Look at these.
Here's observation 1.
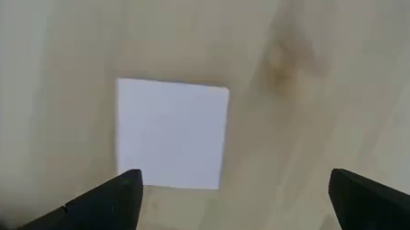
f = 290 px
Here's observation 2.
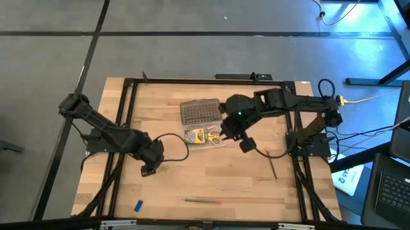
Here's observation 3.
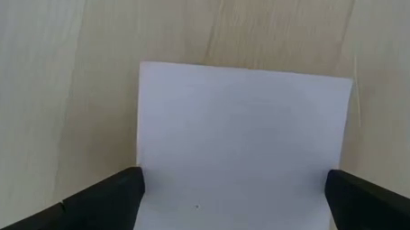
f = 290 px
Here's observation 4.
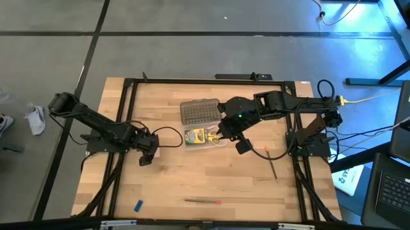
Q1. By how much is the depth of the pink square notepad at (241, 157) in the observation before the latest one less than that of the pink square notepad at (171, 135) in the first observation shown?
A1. 4.3 inches.

